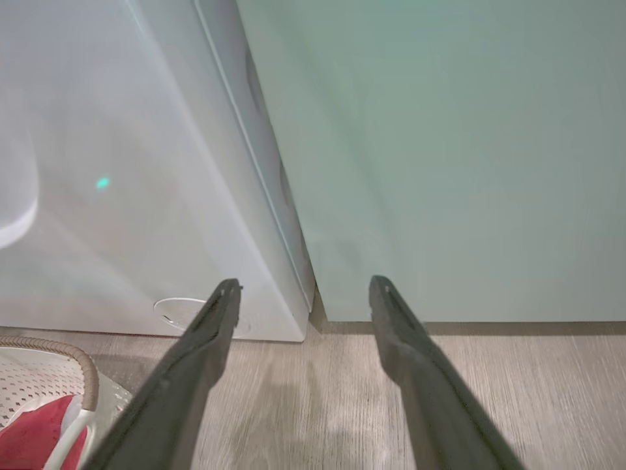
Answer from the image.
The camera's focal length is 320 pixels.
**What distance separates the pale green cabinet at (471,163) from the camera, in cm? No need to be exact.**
Somewhere near 17 cm.

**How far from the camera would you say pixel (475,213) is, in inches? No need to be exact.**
Its depth is about 8 in.

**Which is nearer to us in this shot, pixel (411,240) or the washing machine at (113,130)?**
I'd say the washing machine at (113,130).

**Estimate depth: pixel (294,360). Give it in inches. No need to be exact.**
It's 16 in away.

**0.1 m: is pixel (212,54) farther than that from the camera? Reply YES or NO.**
YES

